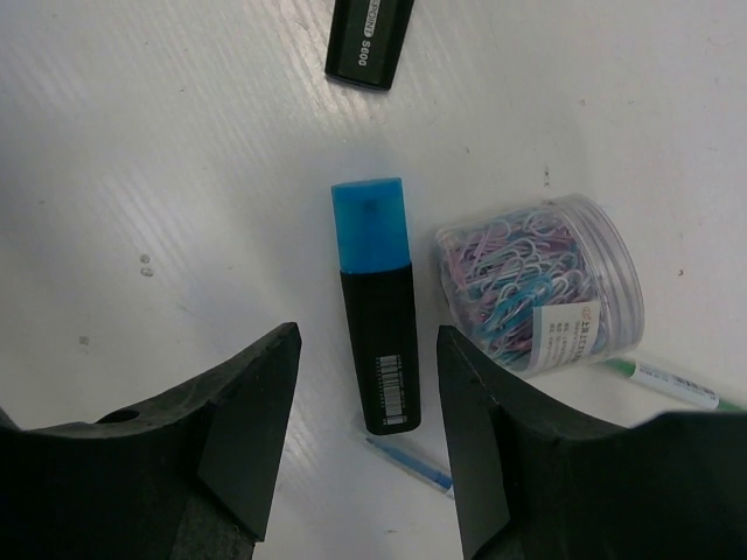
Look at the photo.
Measure how far the blue-capped highlighter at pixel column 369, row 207 is from the gripper's fingertips. Answer in metres. -> 0.045 m.
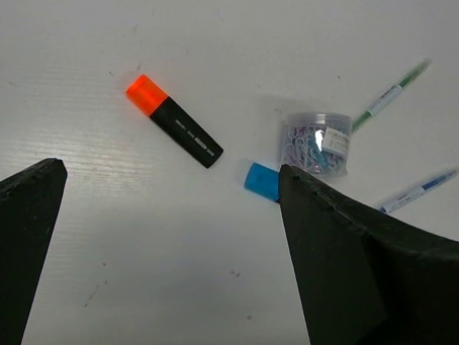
Measure how far the orange-capped highlighter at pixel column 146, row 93 is from the gripper's fingertips. Answer in metres. -> 0.218 m.
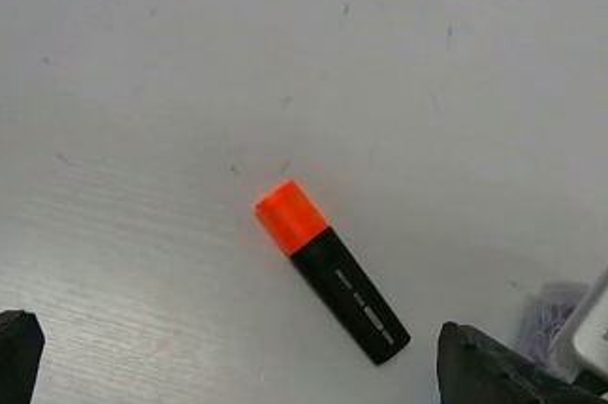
Measure how far the orange-capped highlighter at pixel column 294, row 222 is from the gripper's fingertips. Answer in metres. -> 0.230 m.
